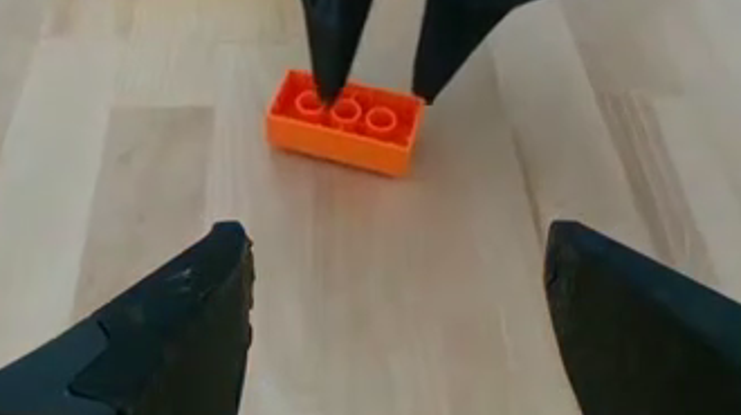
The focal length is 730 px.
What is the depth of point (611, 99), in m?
0.356
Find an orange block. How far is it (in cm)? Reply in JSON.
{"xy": [358, 133], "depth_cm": 31.7}
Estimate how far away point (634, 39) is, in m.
0.385
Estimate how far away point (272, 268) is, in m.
0.290
